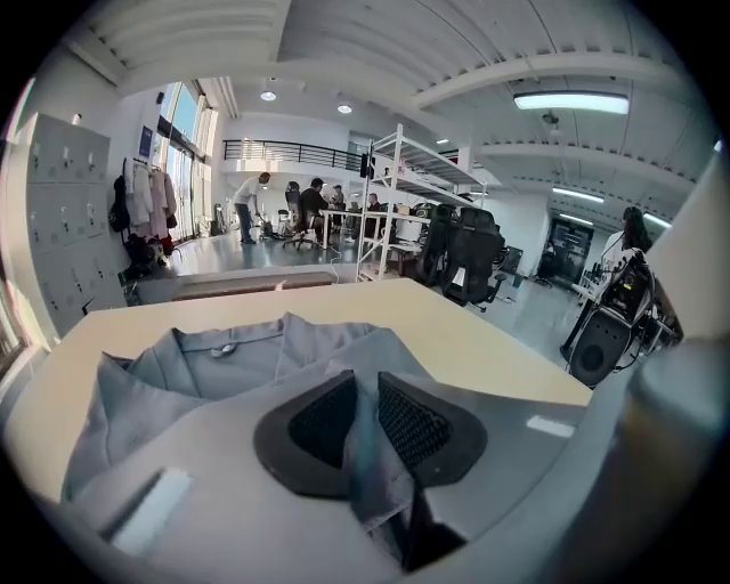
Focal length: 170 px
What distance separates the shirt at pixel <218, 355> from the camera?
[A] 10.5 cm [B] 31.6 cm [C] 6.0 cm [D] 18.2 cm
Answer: D
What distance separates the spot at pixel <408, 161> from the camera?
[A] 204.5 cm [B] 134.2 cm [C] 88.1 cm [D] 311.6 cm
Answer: A
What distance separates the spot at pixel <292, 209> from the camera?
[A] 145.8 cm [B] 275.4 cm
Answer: B
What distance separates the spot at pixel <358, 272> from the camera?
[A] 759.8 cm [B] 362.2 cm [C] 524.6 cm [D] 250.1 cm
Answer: D
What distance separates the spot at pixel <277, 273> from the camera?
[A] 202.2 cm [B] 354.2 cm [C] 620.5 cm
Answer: A
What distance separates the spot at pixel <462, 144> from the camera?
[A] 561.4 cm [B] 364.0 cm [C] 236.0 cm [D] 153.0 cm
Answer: C
